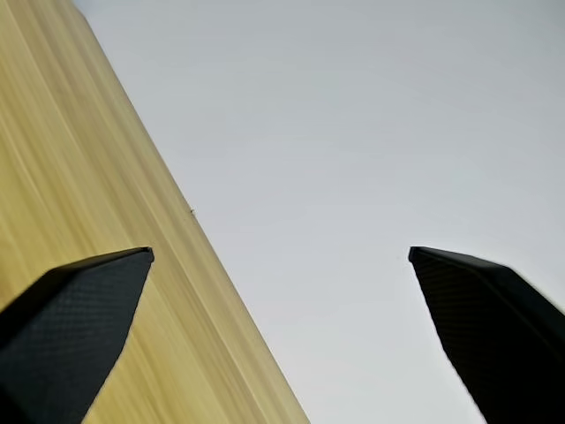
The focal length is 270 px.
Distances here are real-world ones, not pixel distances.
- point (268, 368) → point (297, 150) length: 53 centimetres.
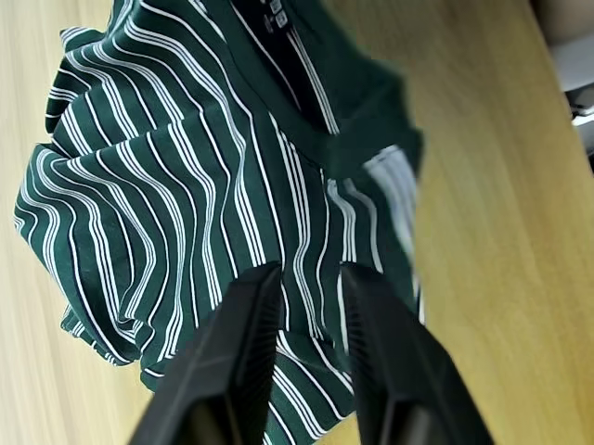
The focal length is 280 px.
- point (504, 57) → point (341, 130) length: 7 centimetres.
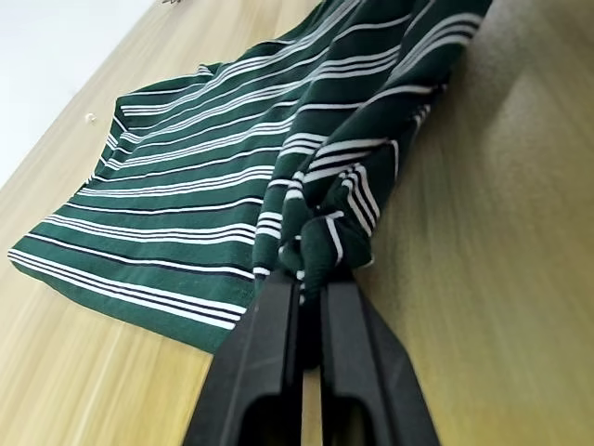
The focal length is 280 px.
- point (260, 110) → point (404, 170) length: 12 centimetres.
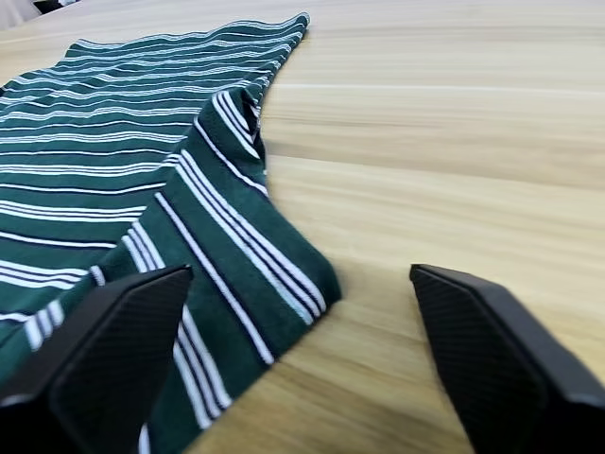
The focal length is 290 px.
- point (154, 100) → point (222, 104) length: 10 centimetres.
